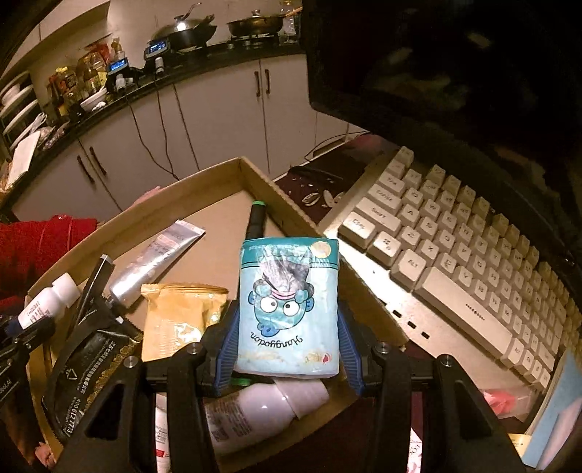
Q1. Need the closer of the silver tube at (153, 260) and the light blue tissue pack at (289, 306) to the camera.
A1. light blue tissue pack

Q2. Determine the distance from the silver tube at (153, 260) to the white keyboard at (455, 262). Report lengths in cm. Digits only.
A2. 23.5

Q3. Work out how far the spot at pixel (338, 258) is from the gold pouch at (182, 313). Report lengths in cm. Digits only.
A3. 9.8

